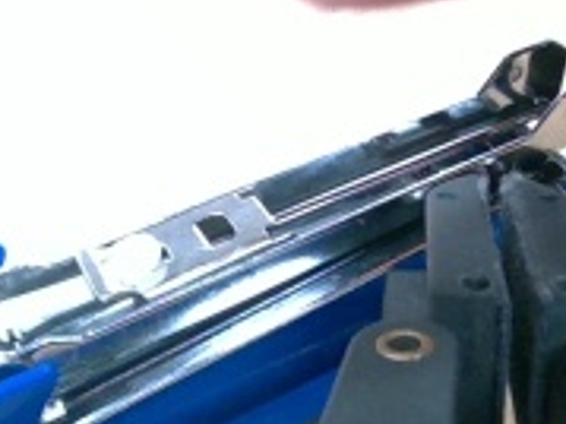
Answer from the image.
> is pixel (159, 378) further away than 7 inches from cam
no
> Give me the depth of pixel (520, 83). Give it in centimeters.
about 10.8 centimeters
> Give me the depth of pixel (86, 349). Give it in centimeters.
about 9.2 centimeters
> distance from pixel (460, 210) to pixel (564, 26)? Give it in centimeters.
about 15.5 centimeters
